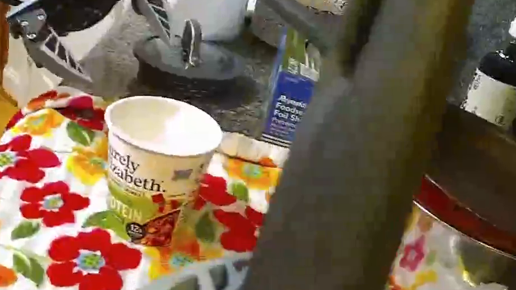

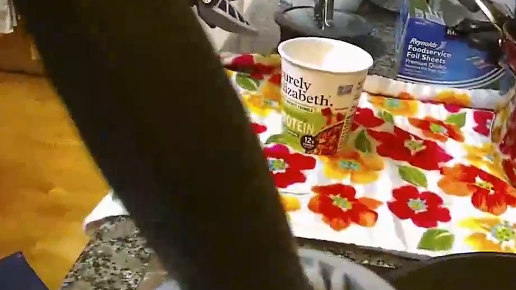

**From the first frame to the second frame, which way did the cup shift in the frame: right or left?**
right

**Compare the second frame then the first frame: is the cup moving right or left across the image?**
left

